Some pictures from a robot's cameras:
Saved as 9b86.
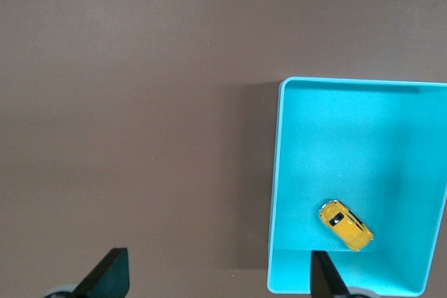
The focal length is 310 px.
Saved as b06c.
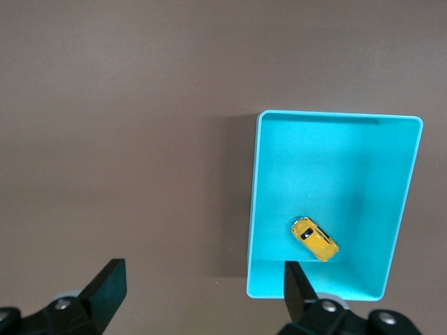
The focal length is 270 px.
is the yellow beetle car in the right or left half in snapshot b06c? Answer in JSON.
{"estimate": "right"}
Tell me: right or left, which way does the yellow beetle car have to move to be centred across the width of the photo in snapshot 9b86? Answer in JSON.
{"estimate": "left"}
